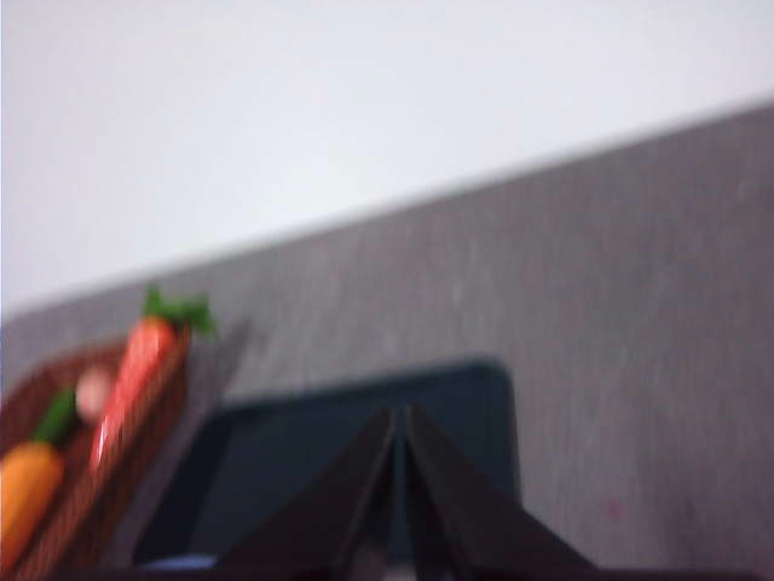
If we only count the gripper's forward direction, how far is the brown wicker basket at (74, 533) from the fingertips?
Options: 264 millimeters | 168 millimeters
Answer:
168 millimeters
Horizontally speaking, is the brown wicker basket right of the tool tip?
Options: No | Yes
Answer:
No
In the gripper frame, how far must I translate up or down so I'm aligned with the brown wicker basket?
Options: 203 millimeters down | 203 millimeters up
Answer:
203 millimeters down
